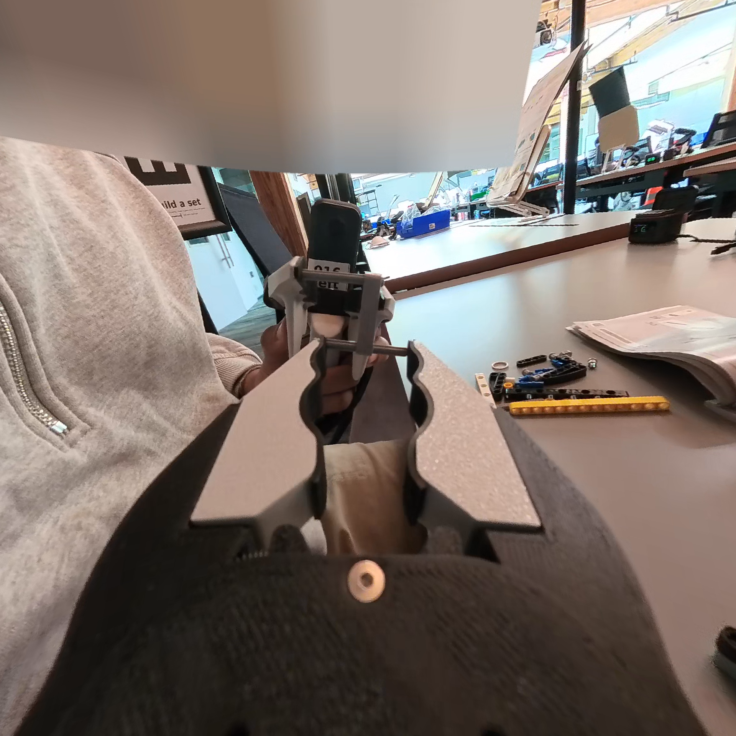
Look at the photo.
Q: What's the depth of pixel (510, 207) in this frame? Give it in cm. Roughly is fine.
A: About 120 centimeters.
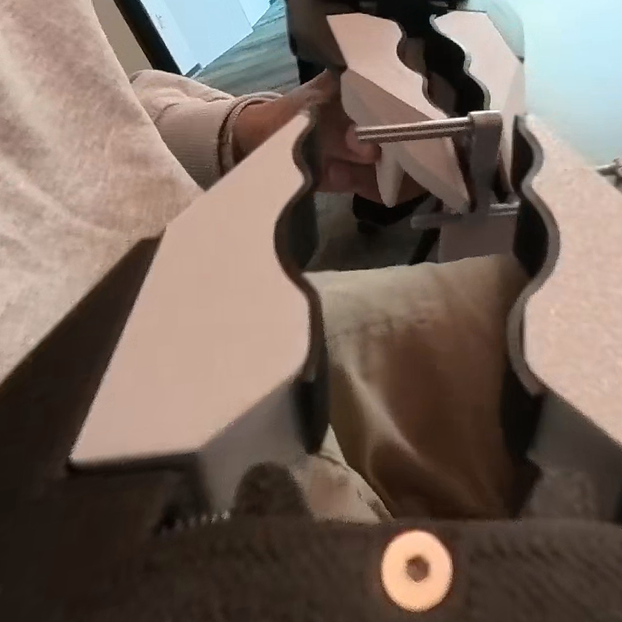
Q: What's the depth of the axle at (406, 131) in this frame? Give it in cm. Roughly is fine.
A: About 14 centimeters.
